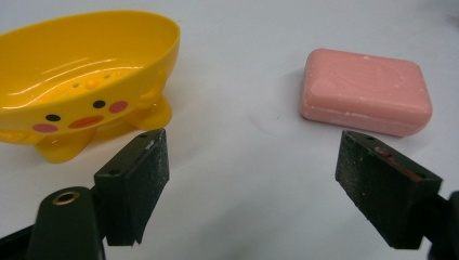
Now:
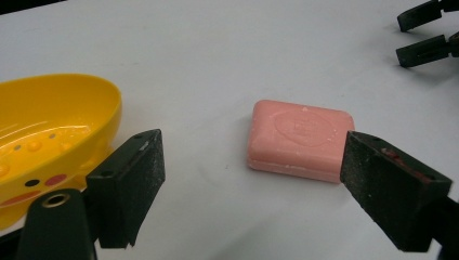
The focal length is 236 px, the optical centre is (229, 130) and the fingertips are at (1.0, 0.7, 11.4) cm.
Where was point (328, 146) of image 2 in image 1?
[396, 92]
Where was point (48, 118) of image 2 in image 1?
[103, 58]
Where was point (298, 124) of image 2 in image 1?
[360, 70]
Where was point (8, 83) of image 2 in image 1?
[70, 17]
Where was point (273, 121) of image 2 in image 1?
[332, 68]
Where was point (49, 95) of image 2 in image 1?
[106, 34]
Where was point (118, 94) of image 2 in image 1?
[177, 30]
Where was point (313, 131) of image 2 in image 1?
[377, 78]
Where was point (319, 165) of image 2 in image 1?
[385, 111]
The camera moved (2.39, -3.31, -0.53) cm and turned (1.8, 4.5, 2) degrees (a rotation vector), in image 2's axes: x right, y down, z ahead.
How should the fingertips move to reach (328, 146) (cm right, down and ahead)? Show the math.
Same point in image 1: (396, 92)
Lens distortion: small
Without the rotation = (396, 92) rotated by (-1.8, -4.5, -2) degrees = (368, 96)
Disparity in y = 96 - 146 = -50 px
Pixels from centre = 96 - 130 = -34 px
Depth = (focal length * move down - pixels from centre * move ahead) / disparity = (236 * (-3.31) - (-34) * (-0.53)) / (-50) = (-781.16 - 18.02) / (-50) = -799.18 / (-50) = 16.0 cm
Right of the camera = (x - centre x) * depth / focal length = (328 - 229) * 16.0 / 236 = 6.7 cm
Down from the camera = (y - centre y) * depth / focal length = (146 - 130) * 16.0 / 236 = 1.1 cm
From the fingertips = (right, down, depth) - fingertips = (6.7, 1.1, 16.0) - (1.0, 0.7, 11.4) = (5.7, 0.4, 4.6) cm
Would closing now pinch that exact spot? no
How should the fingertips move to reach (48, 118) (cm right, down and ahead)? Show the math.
Same point in image 1: (103, 58)
Lens distortion: small
Without the rotation = (103, 58) rotated by (-1.8, -4.5, -2) degrees = (77, 68)
Disparity in y = 68 - 118 = -50 px
Pixels from centre = 68 - 130 = -62 px
Depth = (focal length * move down - pixels from centre * move ahead) / disparity = (236 * (-3.31) - (-62) * (-0.53)) / (-50) = (-781.16 - 32.86) / (-50) = -814.02 / (-50) = 16.3 cm
Right of the camera ~ -12.7 cm
Down from the camera ~ -0.8 cm
From the fingertips = (right, down, depth) - fingertips = (-12.7, -0.8, 16.3) - (1.0, 0.7, 11.4) = (-13.7, -1.5, 4.9) cm
Would closing now pinch that exact spot? no
